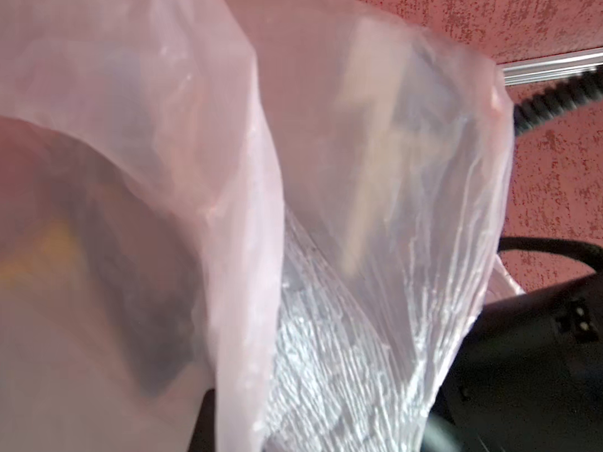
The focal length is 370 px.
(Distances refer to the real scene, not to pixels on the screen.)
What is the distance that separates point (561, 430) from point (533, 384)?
0.55 inches

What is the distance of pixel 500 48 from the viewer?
2.701 ft

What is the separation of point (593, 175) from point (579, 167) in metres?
0.024

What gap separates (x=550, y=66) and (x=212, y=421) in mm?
1001

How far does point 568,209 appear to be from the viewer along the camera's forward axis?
841mm

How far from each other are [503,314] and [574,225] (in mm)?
814

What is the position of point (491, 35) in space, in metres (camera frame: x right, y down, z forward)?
(0.352, -0.344, 0.784)

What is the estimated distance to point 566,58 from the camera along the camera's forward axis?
854 mm

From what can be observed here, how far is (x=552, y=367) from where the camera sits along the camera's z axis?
5.52 inches

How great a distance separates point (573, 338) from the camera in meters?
0.138

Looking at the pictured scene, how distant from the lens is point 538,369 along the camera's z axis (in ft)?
0.466

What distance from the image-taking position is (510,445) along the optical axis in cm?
15.3

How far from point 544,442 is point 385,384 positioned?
0.198 feet

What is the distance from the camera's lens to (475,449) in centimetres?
16.1

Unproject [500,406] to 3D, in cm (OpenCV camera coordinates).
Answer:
(6.5, 5.6, 14.9)

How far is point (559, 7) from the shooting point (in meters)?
0.716

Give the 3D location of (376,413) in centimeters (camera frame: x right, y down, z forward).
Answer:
(2.0, 5.1, 12.2)
